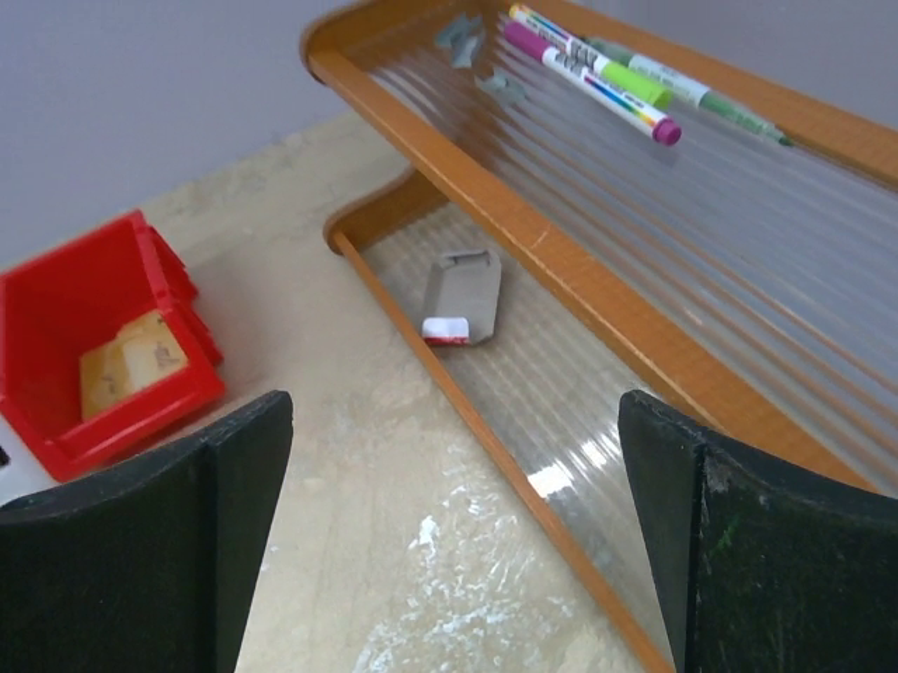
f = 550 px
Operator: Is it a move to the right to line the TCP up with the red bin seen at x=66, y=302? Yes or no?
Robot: No
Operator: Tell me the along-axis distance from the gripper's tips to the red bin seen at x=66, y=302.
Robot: 22.4 centimeters
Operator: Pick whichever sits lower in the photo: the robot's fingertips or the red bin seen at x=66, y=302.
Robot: The robot's fingertips
